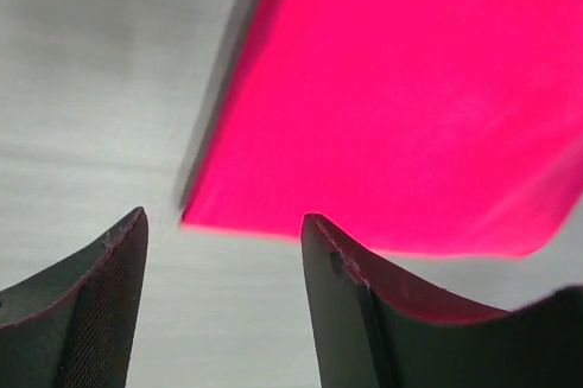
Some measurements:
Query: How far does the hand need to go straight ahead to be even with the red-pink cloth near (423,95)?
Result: ~0.077 metres
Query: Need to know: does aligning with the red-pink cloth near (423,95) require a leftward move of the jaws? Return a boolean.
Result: false
